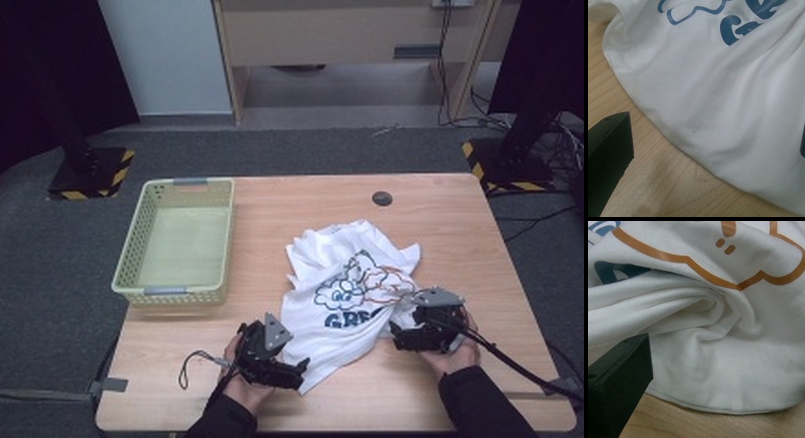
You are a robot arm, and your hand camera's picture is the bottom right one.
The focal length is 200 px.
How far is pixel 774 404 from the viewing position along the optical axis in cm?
9.9

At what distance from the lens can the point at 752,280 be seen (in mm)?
94

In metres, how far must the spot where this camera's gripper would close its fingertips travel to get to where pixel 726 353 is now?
0.010

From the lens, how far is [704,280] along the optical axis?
3.52 inches

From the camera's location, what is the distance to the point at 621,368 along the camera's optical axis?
0.068 m

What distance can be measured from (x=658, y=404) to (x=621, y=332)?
0.046 m

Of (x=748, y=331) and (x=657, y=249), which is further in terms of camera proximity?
(x=748, y=331)

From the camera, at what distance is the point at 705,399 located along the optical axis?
10.5 cm

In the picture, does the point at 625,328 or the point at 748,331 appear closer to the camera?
the point at 625,328

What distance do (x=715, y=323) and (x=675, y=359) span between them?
3.2cm

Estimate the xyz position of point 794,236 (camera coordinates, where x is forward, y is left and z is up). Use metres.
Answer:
(0.097, -0.051, 0.049)

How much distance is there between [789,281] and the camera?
86 millimetres

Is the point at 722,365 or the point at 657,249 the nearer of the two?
the point at 657,249

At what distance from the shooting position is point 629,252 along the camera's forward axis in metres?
0.085

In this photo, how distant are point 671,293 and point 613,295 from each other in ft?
0.079

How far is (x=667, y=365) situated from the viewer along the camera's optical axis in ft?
0.322

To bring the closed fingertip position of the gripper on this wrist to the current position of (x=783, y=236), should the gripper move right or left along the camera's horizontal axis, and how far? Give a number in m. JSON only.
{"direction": "right", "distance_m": 0.022}

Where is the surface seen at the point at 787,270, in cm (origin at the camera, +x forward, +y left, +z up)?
(8.5, -4.1, 2.7)

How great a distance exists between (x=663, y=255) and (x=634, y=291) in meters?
0.021

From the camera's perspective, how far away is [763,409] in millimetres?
100

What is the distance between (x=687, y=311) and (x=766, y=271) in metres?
0.042

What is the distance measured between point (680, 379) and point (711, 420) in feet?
0.088

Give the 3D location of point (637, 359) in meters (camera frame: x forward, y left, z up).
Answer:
(0.078, 0.022, -0.011)

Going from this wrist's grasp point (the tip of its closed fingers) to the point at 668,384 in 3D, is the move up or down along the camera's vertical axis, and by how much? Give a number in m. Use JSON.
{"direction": "down", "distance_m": 0.023}

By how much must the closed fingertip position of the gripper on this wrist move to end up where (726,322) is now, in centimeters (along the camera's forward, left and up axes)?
(0.4, 0.5, 1.0)
